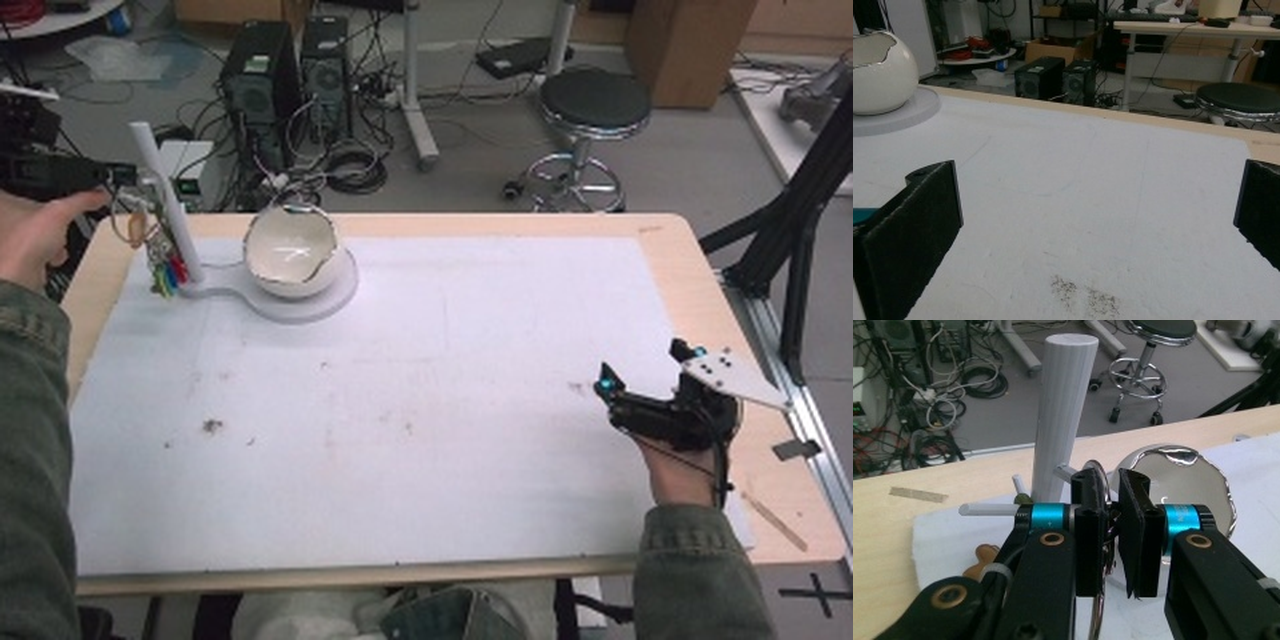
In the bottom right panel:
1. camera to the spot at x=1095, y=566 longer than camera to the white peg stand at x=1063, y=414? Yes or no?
No.
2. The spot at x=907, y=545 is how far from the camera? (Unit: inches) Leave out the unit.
13.0
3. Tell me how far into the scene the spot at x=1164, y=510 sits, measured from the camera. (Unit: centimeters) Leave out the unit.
8.6
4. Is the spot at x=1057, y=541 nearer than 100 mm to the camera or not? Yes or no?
Yes.
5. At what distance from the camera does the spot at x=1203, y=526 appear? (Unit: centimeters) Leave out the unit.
8.1
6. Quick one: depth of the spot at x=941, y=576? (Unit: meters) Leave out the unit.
0.300
